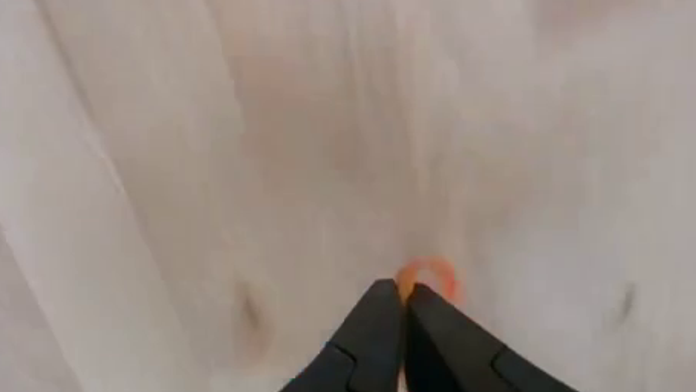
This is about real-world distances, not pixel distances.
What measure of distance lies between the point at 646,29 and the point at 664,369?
0.11 m

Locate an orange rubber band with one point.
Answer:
(429, 274)

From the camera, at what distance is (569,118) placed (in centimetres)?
15.1

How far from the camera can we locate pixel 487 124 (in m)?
0.15

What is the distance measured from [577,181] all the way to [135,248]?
14.6 cm

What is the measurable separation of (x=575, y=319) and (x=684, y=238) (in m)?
0.04

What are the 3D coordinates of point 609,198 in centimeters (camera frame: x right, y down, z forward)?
(8.3, 0.1, 15.6)

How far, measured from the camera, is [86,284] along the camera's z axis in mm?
170

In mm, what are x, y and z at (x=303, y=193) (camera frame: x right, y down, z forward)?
(-14, -1, 160)

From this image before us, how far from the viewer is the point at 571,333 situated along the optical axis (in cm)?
16.6

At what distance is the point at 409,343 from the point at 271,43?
0.332 feet

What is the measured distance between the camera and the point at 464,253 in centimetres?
16.2

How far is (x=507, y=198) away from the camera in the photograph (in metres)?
0.16

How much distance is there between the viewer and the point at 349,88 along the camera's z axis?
15.3 centimetres

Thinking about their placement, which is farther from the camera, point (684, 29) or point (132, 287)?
point (132, 287)

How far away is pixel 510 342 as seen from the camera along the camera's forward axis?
168 millimetres

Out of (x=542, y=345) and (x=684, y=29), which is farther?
(x=542, y=345)
